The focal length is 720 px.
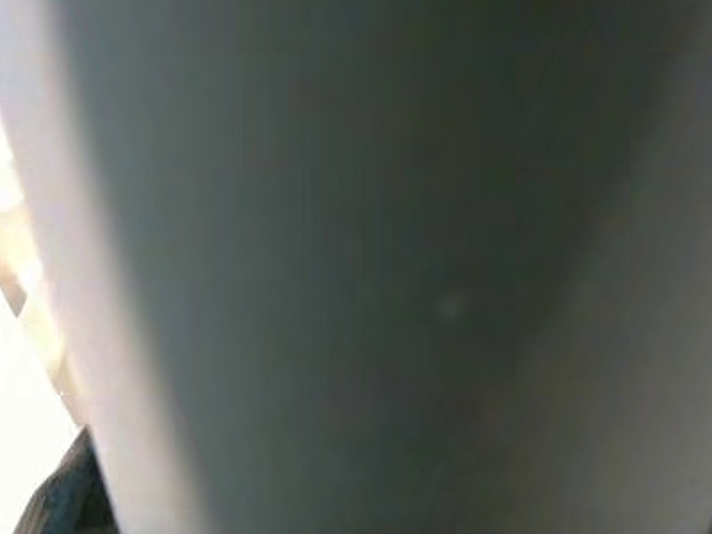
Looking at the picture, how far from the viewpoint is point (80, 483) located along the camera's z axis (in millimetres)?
63

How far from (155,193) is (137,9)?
11 millimetres

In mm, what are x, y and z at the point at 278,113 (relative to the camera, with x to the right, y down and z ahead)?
(-4, -9, 40)

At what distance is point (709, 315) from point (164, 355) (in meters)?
0.04

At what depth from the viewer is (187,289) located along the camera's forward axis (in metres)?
0.05

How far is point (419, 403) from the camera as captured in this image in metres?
0.05

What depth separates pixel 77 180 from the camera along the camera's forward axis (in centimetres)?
4.7

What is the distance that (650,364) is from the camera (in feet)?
0.17

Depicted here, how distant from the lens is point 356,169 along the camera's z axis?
42 millimetres

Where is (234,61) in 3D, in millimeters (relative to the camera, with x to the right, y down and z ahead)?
(-7, -12, 39)

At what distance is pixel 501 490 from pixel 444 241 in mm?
21

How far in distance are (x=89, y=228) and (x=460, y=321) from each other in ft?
0.08

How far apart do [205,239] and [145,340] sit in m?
0.01

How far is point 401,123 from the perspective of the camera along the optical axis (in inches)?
1.61

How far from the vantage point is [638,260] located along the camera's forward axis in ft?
0.16

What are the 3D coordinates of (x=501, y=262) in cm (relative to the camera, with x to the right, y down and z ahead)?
(0.9, 0.0, 4.6)

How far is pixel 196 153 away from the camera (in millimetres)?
42
